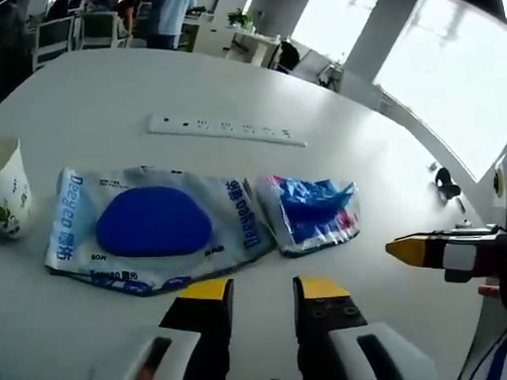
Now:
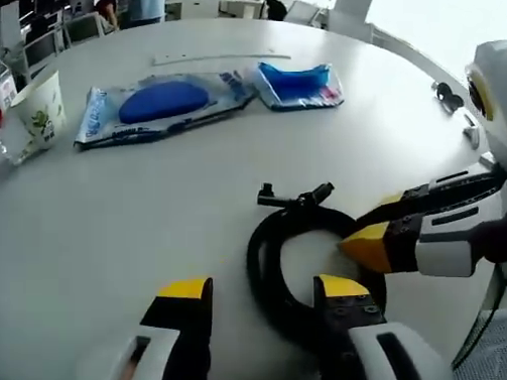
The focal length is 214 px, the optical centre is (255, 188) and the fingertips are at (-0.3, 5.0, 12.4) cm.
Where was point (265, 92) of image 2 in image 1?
[279, 227]
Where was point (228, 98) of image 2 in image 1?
[236, 238]
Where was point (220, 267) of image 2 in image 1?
out of view
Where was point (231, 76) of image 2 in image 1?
[240, 191]
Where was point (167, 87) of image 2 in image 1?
[161, 197]
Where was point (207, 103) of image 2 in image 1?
[209, 242]
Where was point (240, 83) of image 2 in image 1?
[251, 212]
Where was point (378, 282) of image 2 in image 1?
out of view
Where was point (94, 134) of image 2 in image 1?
[67, 257]
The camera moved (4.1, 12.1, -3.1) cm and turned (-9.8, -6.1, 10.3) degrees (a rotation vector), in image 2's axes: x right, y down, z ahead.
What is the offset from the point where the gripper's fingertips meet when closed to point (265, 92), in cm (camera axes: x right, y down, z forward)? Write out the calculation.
Match in image 1: (279, 227)
Lens distortion: too large to triangulate
Depth ≈ 24.5 cm
Right of the camera ≈ 1.2 cm
Down from the camera ≈ -11.9 cm
From the fingertips = (right, down, depth) − fingertips = (1.2, -11.9, 24.5) − (-0.3, 5.0, 12.4) = (1.5, -16.9, 12.1) cm
Between the fingers? no
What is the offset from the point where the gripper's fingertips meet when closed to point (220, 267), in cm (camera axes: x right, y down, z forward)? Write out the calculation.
Match in image 1: out of view, so can't triangulate
Depth ≈ 13.3 cm
Right of the camera ≈ -2.3 cm
Down from the camera ≈ 5.2 cm
From the fingertips = (right, down, depth) − fingertips = (-2.3, 5.2, 13.3) − (-0.3, 5.0, 12.4) = (-2.0, 0.2, 0.9) cm
Between the fingers? maybe
